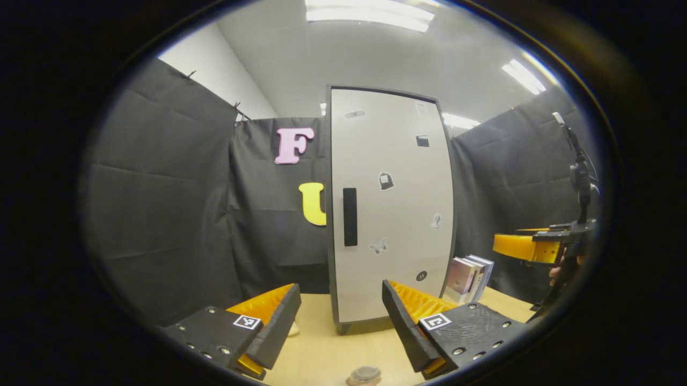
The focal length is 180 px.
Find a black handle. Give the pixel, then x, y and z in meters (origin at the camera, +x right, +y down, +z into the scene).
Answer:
(350, 217), at (0.019, 0.055, 0.391)

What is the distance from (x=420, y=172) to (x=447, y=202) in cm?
12.9

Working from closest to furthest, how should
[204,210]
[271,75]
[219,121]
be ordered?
[204,210] < [219,121] < [271,75]

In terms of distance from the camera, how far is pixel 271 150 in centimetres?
113.2

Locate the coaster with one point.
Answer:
(363, 375)

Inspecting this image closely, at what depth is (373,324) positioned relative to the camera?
0.501 m

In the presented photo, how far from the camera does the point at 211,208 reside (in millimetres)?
798

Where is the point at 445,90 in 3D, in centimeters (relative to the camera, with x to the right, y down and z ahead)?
(152.7, -177.2, 170.2)

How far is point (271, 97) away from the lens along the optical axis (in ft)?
7.661

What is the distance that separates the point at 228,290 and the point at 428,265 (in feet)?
3.535

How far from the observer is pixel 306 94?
2.252 m

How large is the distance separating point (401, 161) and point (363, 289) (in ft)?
1.291

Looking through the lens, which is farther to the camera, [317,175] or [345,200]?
[317,175]

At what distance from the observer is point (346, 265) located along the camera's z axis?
0.390m

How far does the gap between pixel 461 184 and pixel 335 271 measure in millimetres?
1184

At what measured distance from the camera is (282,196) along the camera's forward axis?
1.047 metres

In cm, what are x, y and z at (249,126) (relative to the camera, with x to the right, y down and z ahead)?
(-72.3, -62.2, 110.7)

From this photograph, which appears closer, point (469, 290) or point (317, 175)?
point (469, 290)

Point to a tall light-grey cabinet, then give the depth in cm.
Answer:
(389,203), 40.0 cm

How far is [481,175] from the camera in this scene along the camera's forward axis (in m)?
1.018
